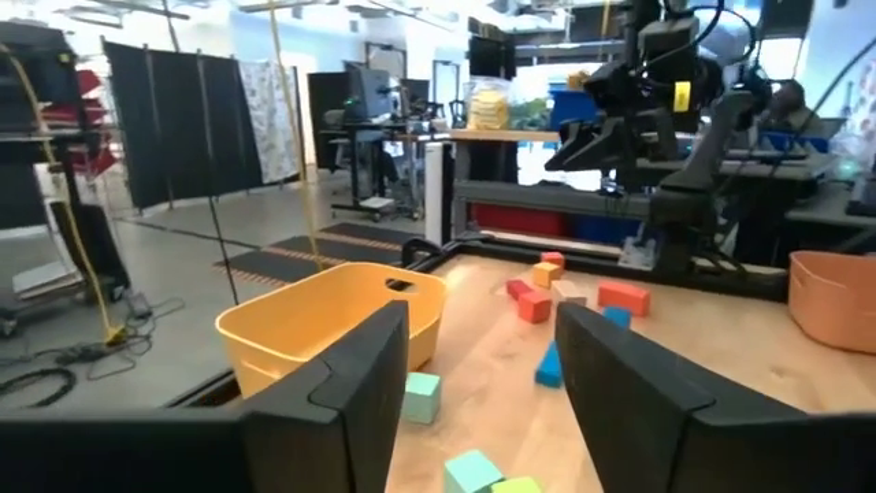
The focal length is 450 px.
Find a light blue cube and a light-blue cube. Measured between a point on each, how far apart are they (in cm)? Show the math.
Light blue cube: pixel (420, 404), depth ~ 37.3 cm
Light-blue cube: pixel (472, 474), depth ~ 28.8 cm
Gap across the image ~ 4.1 cm
Depth gap = 37.3 - 28.8 = 8.5 cm
Total distance = sqrt(gap across the image**2 + depth gap**2) = sqrt(4.1**2 + 8.5**2) = 9.4 cm
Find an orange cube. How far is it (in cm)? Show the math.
Pixel: (622, 295)
Edge pixels: (598, 290), (649, 304)
Size in pixels = sqrt((649 - 598)**2 + (304 - 290)**2) = 53 px
True size ~ 6.7 cm
Distance = focal length * true size / size in pixels = 450 * 6.7 / 53 = 56.9 cm
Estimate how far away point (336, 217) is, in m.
4.557
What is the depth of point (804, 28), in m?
3.954
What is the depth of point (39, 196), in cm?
325.7
